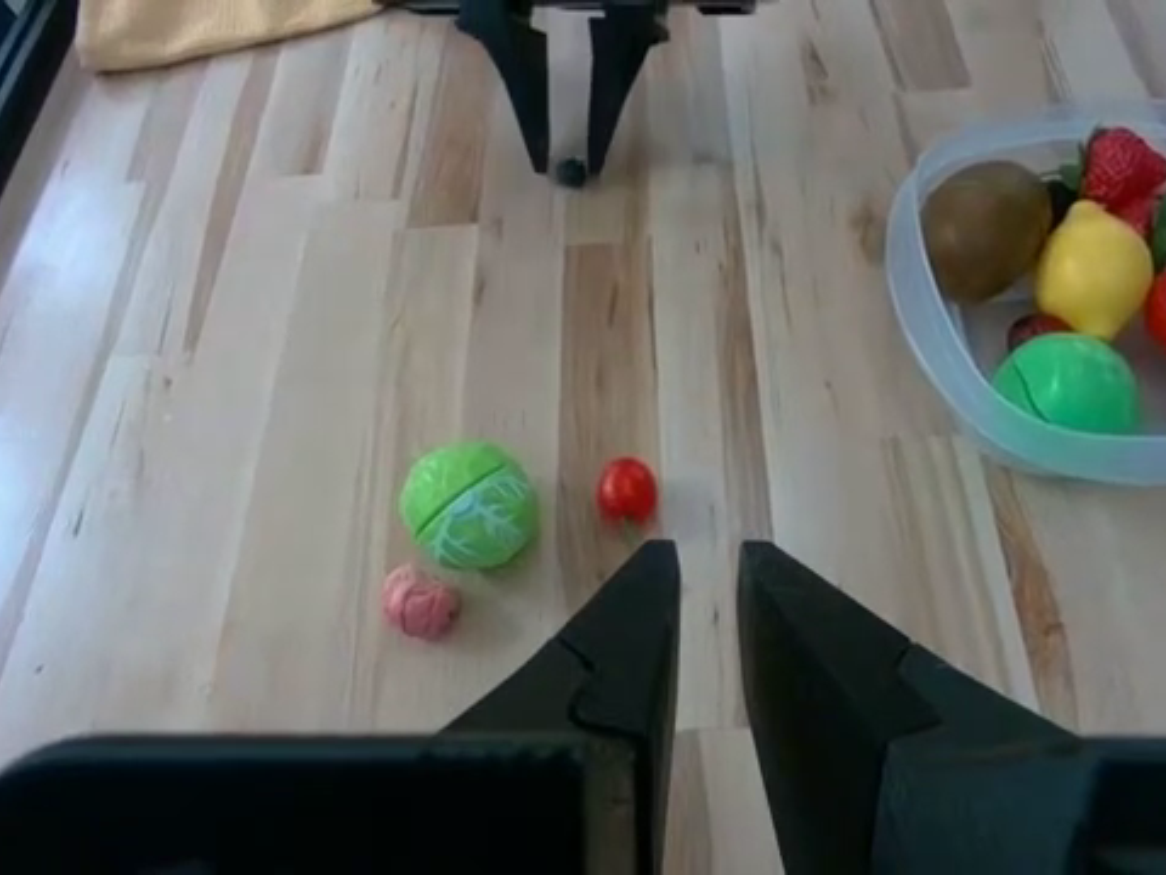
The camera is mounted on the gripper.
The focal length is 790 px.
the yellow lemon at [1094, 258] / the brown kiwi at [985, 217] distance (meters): 0.04
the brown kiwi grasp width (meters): 0.06
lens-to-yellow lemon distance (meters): 0.31
